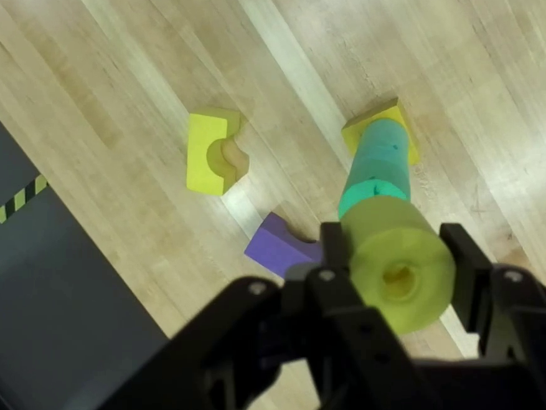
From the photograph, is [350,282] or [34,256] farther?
[34,256]

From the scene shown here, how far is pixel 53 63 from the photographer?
48.9 cm

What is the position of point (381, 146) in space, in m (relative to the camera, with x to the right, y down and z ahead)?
(0.070, -0.037, 0.287)

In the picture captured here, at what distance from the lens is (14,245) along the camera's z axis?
2019 millimetres

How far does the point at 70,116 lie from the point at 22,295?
6.249 feet

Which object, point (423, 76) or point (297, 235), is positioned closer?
point (423, 76)

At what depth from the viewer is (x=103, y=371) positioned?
215.9 cm

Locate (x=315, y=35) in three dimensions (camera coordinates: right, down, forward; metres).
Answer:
(0.038, -0.150, 0.403)

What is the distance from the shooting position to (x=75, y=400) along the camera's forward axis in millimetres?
2282

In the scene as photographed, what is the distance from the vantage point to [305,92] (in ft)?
1.39

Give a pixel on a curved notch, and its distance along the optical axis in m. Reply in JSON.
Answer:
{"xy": [282, 245], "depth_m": 0.443}

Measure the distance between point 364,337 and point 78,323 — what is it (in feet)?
7.32

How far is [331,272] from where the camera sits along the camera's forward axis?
125 millimetres

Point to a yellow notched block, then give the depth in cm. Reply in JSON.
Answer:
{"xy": [205, 155], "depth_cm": 43.2}

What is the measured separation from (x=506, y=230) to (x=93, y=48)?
1.442ft

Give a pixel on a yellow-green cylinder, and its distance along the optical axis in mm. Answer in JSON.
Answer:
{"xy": [401, 283], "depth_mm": 149}

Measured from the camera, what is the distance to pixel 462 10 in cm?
36.2

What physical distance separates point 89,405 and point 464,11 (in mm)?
2432

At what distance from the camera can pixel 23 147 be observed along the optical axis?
0.54 meters

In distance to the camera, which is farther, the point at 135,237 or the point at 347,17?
the point at 135,237
